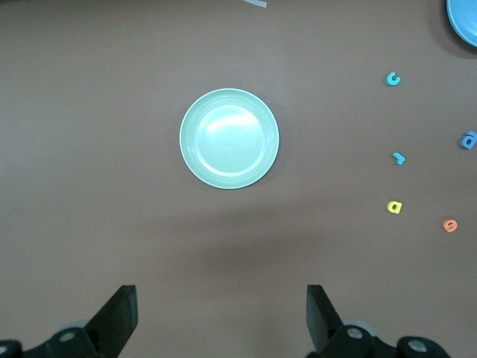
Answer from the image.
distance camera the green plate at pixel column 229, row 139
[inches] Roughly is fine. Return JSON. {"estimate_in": 23}
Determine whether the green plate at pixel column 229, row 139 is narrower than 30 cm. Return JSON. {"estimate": true}
